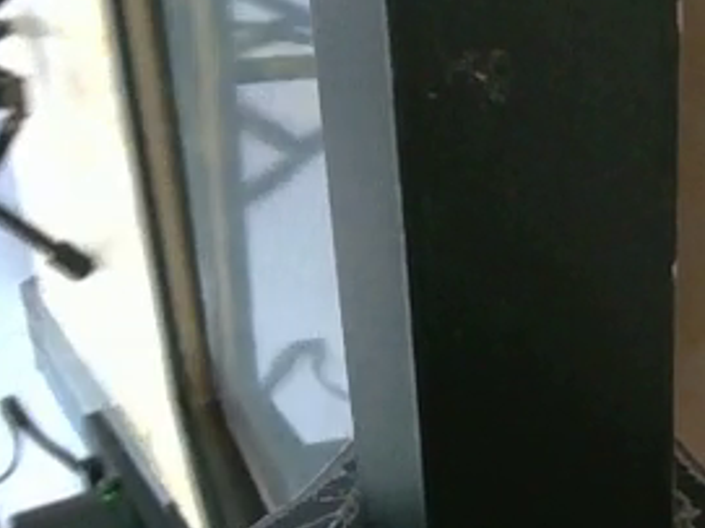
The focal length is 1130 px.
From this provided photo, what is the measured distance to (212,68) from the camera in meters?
0.368

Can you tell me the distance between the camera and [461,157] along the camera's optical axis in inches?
3.28

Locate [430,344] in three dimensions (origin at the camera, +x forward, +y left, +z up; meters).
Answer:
(0.088, -0.006, -0.006)

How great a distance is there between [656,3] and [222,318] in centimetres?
36.6

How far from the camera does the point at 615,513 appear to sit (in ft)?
0.307

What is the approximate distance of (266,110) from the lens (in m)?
0.333

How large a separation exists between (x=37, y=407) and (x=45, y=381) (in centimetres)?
2.7

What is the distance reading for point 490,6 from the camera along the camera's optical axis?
8.0 cm

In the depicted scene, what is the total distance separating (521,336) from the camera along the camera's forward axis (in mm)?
88

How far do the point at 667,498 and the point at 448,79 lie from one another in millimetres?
41

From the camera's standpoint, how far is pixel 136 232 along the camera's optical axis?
0.504 metres

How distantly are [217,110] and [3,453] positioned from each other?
2.114ft

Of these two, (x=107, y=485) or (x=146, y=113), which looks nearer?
(x=146, y=113)

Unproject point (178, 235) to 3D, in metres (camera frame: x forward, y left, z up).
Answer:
(0.452, 0.065, 0.011)

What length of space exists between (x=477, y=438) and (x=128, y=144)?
38.6cm

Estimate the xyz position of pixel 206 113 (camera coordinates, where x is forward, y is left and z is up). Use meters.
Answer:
(0.388, 0.046, 0.050)

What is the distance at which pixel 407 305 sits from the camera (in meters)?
0.088

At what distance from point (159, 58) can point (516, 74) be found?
35.1 centimetres

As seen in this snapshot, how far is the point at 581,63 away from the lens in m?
0.081
